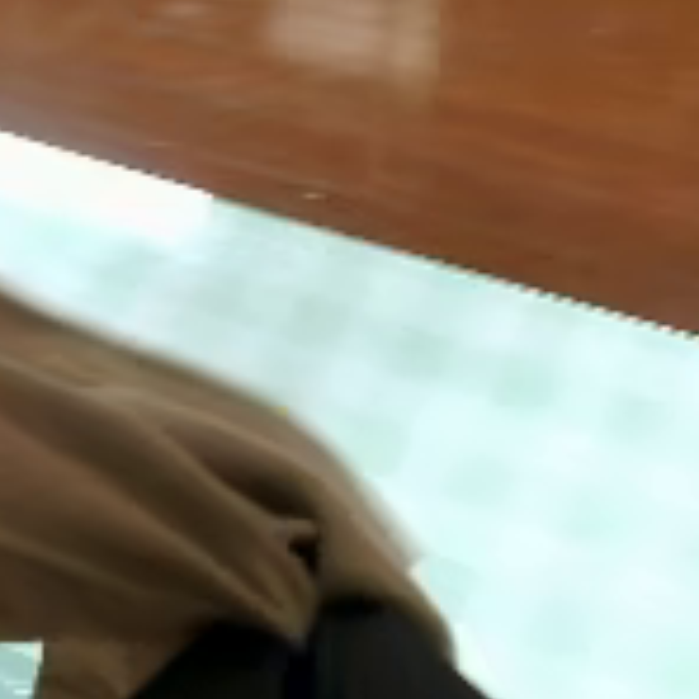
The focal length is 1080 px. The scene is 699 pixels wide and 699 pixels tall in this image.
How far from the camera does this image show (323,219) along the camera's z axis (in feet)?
2.693

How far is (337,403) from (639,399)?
0.200 m

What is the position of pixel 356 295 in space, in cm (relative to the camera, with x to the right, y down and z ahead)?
(0.5, -3.9, 77.9)

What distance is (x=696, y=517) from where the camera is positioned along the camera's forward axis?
2.237 ft

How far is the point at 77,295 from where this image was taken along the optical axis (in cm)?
79.8

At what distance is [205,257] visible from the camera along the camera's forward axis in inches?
31.81

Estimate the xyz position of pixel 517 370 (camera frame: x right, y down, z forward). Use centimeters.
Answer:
(11.3, 1.5, 74.1)

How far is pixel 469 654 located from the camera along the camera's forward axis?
0.648 metres

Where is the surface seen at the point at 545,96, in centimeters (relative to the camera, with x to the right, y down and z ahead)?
(12.8, -16.6, 72.7)

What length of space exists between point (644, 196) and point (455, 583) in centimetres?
28.2

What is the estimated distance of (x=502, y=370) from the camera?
742mm

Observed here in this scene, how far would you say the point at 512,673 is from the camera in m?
0.642

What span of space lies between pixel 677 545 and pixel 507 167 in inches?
10.77

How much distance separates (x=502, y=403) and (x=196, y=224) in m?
0.272

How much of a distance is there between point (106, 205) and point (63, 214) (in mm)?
34

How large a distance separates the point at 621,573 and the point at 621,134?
0.921 feet

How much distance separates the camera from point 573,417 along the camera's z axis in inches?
28.45

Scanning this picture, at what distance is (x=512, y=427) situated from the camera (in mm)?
723
